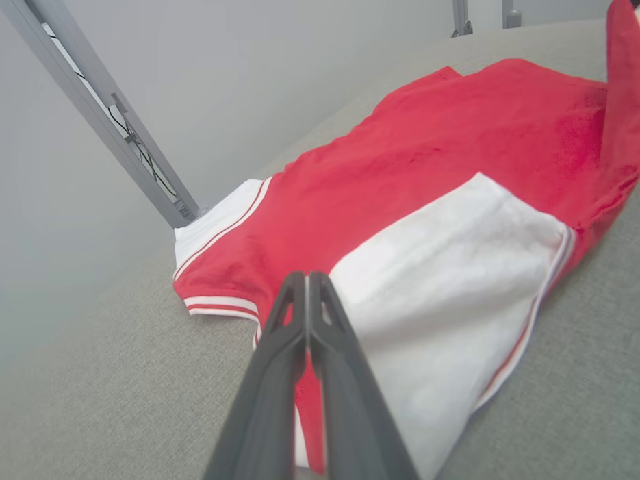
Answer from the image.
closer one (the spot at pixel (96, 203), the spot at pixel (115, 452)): The spot at pixel (115, 452).
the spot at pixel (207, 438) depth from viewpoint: 0.17 metres.
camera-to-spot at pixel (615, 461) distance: 0.13 metres.
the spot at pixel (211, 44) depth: 0.60 metres.
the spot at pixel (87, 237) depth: 0.55 metres.
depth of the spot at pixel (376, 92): 0.53 metres.
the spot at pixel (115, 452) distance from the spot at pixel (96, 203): 0.47 metres.
